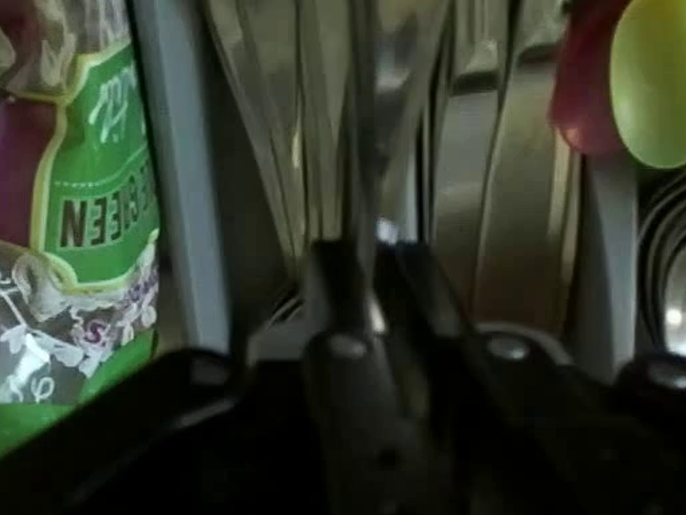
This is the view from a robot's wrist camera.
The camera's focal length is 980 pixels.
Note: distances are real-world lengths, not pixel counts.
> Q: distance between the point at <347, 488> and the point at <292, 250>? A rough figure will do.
23 cm
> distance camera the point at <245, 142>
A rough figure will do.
31 cm
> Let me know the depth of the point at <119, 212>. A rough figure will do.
25 cm
